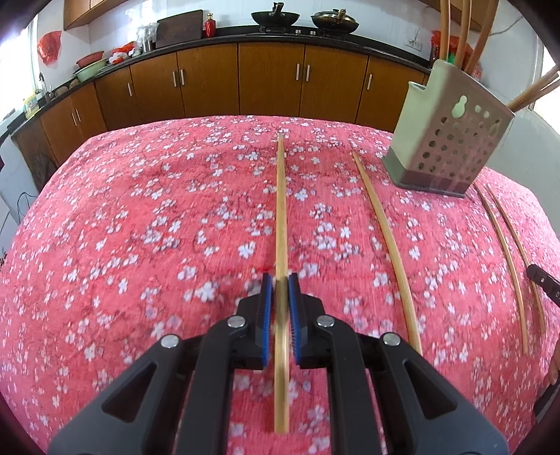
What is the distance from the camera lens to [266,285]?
4.14 inches

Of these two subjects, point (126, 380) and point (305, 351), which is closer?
point (126, 380)

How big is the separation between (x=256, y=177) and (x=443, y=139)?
19.2 centimetres

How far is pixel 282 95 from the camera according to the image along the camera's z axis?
1153 mm

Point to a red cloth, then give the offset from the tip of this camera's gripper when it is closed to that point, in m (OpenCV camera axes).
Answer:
[140, 217], offset (-0.120, -0.044, 0.028)

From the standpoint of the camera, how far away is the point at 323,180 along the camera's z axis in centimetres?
19.8

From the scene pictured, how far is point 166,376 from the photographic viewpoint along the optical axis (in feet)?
0.149

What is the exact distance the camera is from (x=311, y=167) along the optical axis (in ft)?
0.691

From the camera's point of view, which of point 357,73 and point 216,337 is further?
point 357,73

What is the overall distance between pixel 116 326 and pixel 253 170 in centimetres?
17.8

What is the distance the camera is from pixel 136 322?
105mm

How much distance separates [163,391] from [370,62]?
4.858 ft

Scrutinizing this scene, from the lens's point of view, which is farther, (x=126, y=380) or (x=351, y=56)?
(x=351, y=56)

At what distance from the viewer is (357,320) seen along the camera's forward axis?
4.63 inches

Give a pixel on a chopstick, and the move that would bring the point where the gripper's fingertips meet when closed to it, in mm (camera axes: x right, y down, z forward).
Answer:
(281, 210), offset (2, -48, 33)

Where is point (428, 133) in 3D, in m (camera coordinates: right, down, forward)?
(0.140, -0.090, 0.152)

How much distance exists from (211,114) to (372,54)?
3.619ft

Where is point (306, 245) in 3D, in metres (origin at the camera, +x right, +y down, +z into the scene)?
(0.019, 0.012, 0.151)

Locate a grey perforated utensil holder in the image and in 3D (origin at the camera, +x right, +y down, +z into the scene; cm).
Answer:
(452,147), at (18.0, -8.4, 15.8)

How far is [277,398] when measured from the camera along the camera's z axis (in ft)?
0.284
